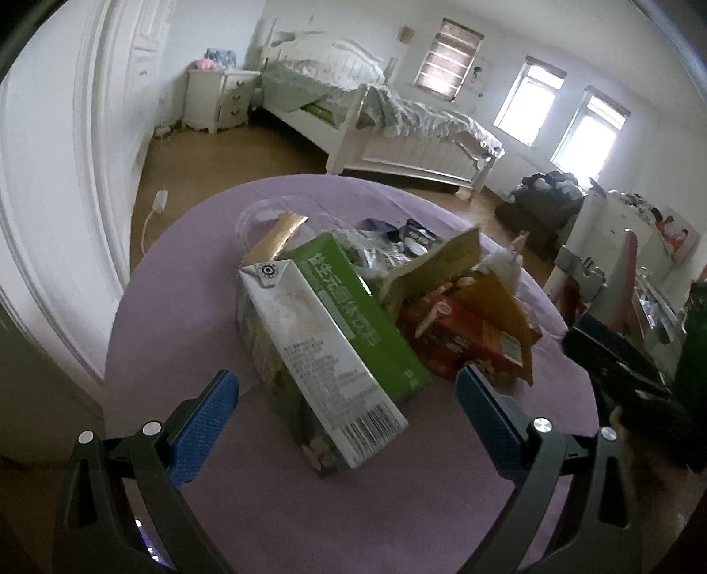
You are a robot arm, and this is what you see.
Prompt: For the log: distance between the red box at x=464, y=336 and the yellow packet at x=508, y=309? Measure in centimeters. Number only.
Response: 5.0

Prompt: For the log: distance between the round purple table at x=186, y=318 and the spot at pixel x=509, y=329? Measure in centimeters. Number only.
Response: 24.5

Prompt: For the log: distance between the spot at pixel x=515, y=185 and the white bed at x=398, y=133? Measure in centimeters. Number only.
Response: 240.7

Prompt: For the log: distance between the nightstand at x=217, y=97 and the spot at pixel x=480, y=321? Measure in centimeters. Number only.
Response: 256.3

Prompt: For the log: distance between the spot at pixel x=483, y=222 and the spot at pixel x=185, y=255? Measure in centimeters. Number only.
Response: 262.9

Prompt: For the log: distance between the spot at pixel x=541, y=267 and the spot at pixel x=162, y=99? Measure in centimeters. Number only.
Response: 376.1

